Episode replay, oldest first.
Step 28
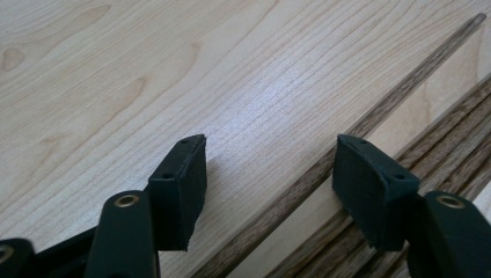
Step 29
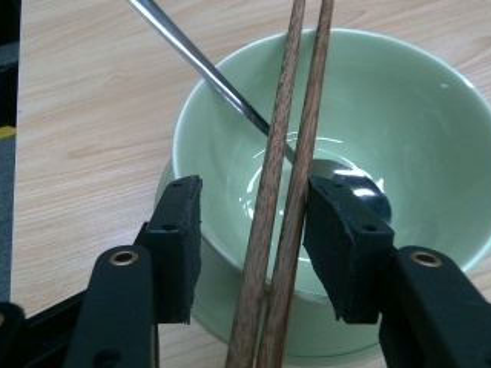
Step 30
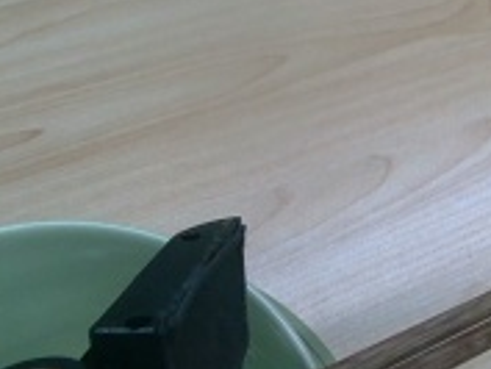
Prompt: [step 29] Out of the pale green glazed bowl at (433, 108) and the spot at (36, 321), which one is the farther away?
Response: pale green glazed bowl at (433, 108)

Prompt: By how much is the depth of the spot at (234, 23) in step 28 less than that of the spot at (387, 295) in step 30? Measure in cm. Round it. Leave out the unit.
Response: 6

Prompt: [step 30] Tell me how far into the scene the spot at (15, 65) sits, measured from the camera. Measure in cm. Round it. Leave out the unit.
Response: 26

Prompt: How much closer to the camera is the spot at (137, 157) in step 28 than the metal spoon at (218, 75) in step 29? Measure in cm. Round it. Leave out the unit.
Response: 3

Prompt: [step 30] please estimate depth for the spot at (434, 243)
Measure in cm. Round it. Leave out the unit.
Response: 21

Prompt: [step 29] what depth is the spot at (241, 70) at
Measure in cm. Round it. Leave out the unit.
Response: 15

